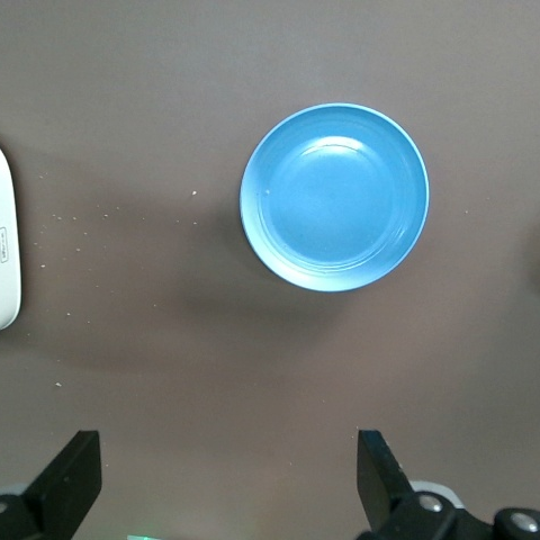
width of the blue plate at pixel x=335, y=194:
195 millimeters
